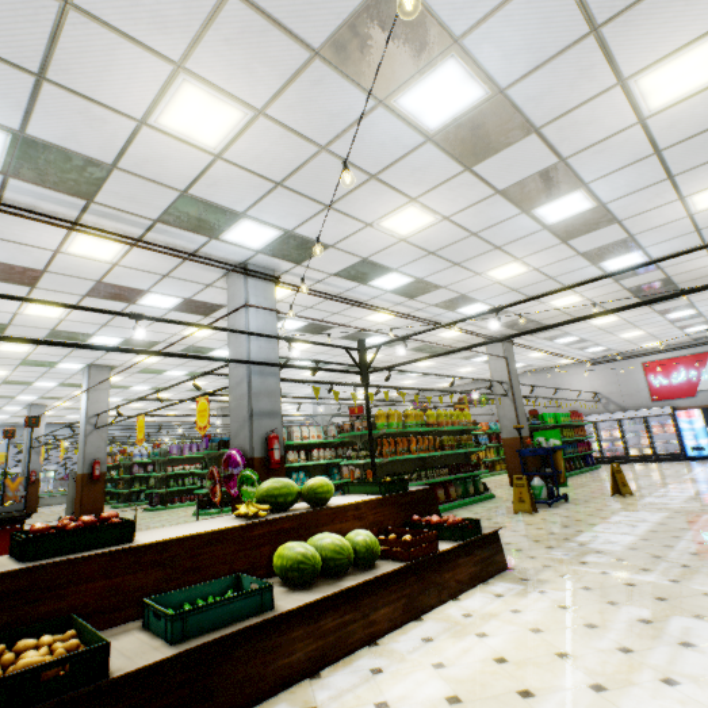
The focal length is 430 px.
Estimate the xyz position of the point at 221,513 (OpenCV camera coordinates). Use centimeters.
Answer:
(-416, 495, 1346)

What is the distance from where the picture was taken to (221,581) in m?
3.41

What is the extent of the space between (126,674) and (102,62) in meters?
4.60

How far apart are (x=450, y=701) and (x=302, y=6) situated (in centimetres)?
505

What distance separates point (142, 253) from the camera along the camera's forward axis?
704 centimetres

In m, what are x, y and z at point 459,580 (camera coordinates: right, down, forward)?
(1.09, 2.36, 4.68)

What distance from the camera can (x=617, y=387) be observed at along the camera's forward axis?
71.0ft

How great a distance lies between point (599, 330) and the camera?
16.1 meters

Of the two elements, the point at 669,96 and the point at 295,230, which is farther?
the point at 295,230

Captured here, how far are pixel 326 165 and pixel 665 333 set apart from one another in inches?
694

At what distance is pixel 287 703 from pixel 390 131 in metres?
5.27

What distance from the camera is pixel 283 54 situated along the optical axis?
12.4ft

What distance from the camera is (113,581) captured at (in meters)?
3.13

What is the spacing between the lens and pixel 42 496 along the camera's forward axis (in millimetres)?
23533

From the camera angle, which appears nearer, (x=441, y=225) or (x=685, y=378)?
(x=441, y=225)

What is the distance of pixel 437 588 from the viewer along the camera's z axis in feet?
14.4

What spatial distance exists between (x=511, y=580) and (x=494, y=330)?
1056cm

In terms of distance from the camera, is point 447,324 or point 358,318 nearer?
point 447,324

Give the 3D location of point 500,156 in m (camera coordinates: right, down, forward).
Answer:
(1.85, -2.53, 5.55)

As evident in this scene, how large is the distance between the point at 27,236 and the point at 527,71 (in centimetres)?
690

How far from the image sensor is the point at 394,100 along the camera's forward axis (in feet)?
14.6

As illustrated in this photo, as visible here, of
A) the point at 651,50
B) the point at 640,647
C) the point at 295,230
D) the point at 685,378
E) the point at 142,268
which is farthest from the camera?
the point at 685,378

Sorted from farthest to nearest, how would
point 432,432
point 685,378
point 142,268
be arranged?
point 685,378 → point 432,432 → point 142,268
